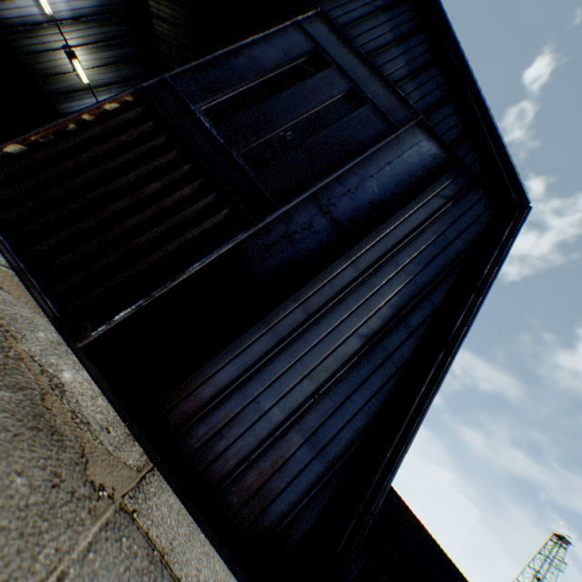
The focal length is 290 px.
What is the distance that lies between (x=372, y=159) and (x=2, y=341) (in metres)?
8.52

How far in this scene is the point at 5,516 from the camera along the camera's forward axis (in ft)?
7.61

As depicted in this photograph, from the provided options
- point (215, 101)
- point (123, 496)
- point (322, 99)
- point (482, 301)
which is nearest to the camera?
point (123, 496)

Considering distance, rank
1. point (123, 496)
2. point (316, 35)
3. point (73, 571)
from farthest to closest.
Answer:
1. point (316, 35)
2. point (123, 496)
3. point (73, 571)

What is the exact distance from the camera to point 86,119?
680 centimetres

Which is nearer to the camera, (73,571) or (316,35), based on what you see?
(73,571)

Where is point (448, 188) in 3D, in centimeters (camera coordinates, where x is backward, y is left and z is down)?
(-827, -449, -291)

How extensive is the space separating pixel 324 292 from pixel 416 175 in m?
4.47

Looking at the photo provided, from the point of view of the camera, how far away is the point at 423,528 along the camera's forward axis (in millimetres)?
21016

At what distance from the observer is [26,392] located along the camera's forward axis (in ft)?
11.5

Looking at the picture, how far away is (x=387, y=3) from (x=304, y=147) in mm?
7167

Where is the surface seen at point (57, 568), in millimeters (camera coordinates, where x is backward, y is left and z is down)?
(-2393, 1918, 2284)

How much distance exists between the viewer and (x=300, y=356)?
20.8ft

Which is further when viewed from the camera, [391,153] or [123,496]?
[391,153]

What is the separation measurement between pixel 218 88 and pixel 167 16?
55.7 feet

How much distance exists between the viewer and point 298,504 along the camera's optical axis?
561cm

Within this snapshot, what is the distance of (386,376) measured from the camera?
655 centimetres

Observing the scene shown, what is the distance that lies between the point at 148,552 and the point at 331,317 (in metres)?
4.85

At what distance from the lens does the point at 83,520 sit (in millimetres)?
2945

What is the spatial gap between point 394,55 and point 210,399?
1141 centimetres

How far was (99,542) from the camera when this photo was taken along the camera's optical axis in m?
2.94

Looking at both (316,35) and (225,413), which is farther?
(316,35)

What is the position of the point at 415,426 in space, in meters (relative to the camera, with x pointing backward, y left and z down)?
(-6.00, -2.56, 2.80)
